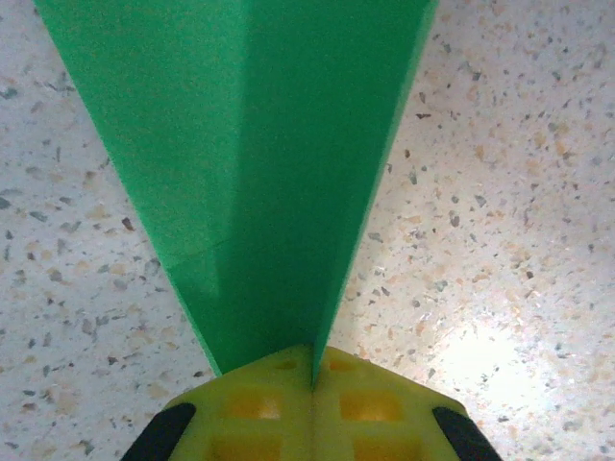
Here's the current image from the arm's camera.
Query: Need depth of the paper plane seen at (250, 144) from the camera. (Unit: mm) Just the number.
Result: 97
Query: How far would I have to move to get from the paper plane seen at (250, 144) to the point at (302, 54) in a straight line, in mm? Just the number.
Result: 28
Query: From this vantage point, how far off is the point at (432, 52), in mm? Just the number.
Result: 106
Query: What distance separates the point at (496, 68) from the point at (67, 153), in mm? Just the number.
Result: 119
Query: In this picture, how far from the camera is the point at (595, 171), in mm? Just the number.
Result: 112
